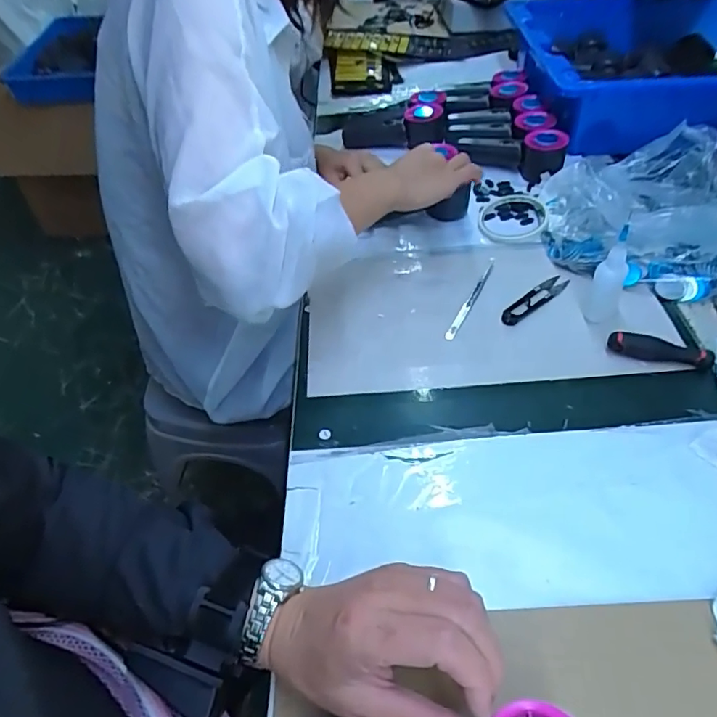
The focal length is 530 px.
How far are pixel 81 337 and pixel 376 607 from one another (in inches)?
61.40

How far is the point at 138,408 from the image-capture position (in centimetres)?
145.3

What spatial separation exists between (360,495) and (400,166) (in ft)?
1.113

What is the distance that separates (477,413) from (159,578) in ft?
0.963

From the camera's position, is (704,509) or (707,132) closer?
(704,509)

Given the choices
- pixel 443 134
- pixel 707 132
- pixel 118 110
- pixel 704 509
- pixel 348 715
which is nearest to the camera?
pixel 348 715

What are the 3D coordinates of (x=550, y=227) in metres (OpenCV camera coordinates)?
(0.233, -0.159, 0.648)

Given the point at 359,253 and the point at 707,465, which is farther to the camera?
the point at 359,253

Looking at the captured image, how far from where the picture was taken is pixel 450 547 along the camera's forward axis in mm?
410

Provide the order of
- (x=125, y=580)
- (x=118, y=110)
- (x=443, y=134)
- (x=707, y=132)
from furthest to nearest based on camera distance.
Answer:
1. (x=443, y=134)
2. (x=707, y=132)
3. (x=118, y=110)
4. (x=125, y=580)

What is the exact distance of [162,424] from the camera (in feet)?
2.818

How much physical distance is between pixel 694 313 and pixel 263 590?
524 millimetres

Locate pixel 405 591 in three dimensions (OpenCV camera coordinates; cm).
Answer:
(2.6, 12.8, 29.4)

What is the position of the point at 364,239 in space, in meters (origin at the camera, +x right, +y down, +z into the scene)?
(0.008, -0.152, 0.683)

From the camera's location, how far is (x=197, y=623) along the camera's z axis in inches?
13.19

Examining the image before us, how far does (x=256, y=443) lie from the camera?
848 millimetres

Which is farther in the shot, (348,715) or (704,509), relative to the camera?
(704,509)

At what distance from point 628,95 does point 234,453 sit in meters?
0.780

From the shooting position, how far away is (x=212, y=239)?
0.420 meters

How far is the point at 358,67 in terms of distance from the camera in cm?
108.3

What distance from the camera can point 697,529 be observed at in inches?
16.00

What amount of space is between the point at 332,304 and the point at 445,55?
0.781m

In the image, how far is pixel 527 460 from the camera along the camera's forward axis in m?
0.456
